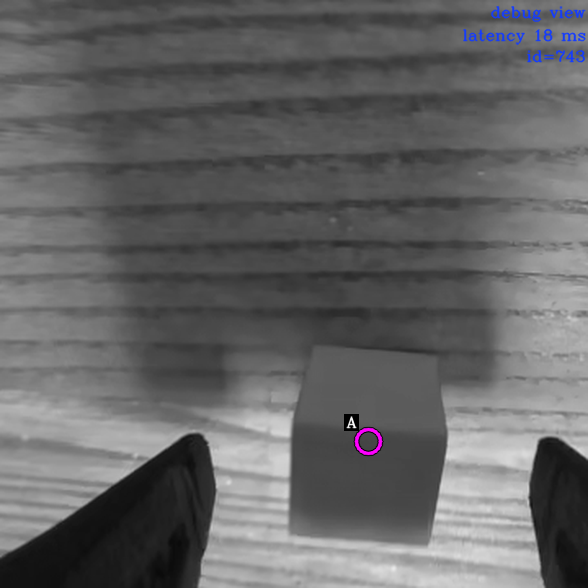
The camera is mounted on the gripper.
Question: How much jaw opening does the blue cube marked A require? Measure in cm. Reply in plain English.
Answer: I'd say 2.7cm.

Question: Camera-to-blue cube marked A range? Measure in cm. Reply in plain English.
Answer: 9.1cm.

